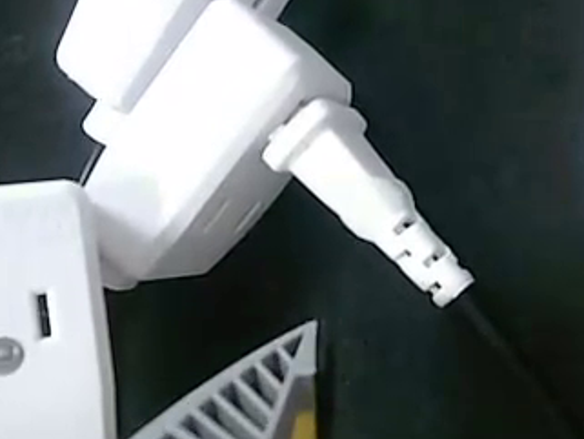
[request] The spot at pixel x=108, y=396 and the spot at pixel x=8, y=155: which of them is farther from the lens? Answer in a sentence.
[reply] Out of the spot at pixel x=108, y=396 and the spot at pixel x=8, y=155, the one further from the camera is the spot at pixel x=8, y=155.
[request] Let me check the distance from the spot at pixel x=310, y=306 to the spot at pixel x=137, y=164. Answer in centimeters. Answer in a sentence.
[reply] Going straight from the spot at pixel x=310, y=306 to the spot at pixel x=137, y=164 covers 4.1 centimeters.
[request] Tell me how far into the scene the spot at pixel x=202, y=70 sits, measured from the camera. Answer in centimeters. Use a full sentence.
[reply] The distance from the camera to the spot at pixel x=202, y=70 comes out to 13.6 centimeters.
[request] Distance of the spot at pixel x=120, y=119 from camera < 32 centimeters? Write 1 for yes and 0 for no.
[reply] 1
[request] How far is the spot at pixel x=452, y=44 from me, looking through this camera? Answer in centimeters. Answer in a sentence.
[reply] From the lens, the spot at pixel x=452, y=44 is about 14.8 centimeters away.
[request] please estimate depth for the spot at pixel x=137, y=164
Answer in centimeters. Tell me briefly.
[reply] The depth of the spot at pixel x=137, y=164 is 14.1 centimeters.
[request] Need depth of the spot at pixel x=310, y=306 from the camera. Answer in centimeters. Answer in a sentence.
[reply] The photo places the spot at pixel x=310, y=306 at a depth of 15.4 centimeters.
